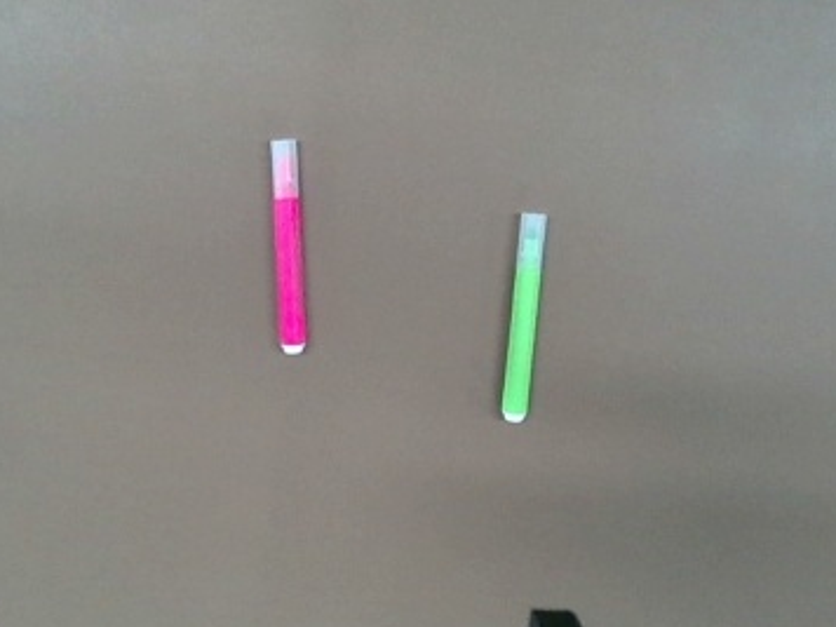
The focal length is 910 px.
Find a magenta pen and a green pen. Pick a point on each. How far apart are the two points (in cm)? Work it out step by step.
Magenta pen: at (287, 245), depth ~ 55.6 cm
Green pen: at (517, 318), depth ~ 56.2 cm
Gap in the image plane ~ 14.9 cm
Depth gap = 56.2 - 55.6 = 0.6 cm
Straight-line distance = sqrt(gap in the image plane**2 + depth gap**2) = sqrt(14.9**2 + 0.6**2) = 14.9 cm
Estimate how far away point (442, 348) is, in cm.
57.4
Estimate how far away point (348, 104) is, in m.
0.548
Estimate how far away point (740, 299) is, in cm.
56.5
